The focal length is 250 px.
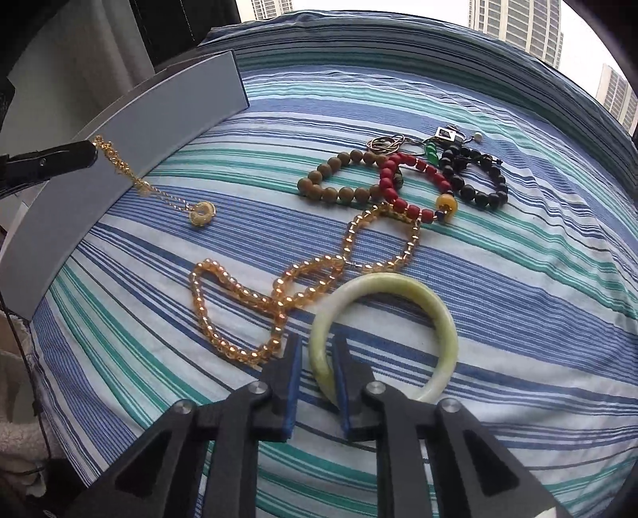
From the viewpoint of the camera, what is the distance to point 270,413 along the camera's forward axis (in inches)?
2.81

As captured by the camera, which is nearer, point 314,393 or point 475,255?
point 314,393

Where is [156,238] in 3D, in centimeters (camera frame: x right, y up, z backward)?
(-14.1, 3.2, -18.2)

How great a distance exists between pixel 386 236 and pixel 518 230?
117 millimetres

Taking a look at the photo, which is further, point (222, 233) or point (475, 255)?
point (222, 233)

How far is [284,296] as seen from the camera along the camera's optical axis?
140mm

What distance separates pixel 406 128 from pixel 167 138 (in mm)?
285

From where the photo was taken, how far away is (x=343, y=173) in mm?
188

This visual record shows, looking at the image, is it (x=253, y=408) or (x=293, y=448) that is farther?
(x=293, y=448)

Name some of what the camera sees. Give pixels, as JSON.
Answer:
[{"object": "gold pendant chain", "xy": [151, 190]}]

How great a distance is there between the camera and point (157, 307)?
0.15 meters

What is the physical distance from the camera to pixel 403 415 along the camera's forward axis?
63 mm

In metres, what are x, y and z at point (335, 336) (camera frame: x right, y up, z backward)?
(0.010, -0.031, -0.119)

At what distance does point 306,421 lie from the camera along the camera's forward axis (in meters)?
0.11

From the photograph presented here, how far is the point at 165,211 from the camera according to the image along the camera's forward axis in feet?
0.65

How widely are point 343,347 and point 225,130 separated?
0.29m

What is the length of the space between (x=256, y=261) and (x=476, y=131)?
291 mm

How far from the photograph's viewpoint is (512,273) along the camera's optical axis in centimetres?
12.9
